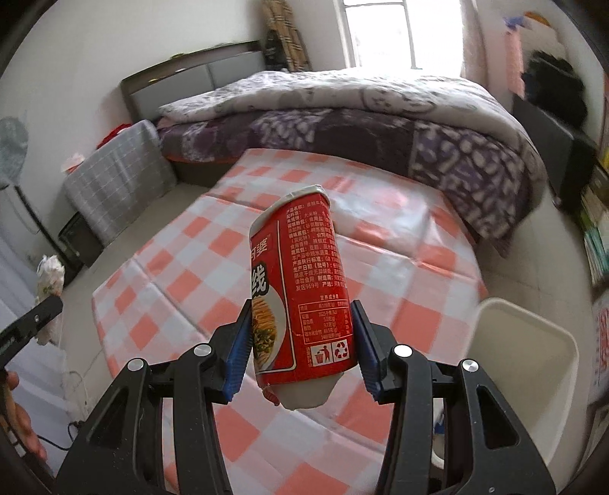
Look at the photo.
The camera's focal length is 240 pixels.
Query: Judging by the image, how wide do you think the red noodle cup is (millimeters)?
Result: 43mm
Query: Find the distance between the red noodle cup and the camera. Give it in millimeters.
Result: 94mm
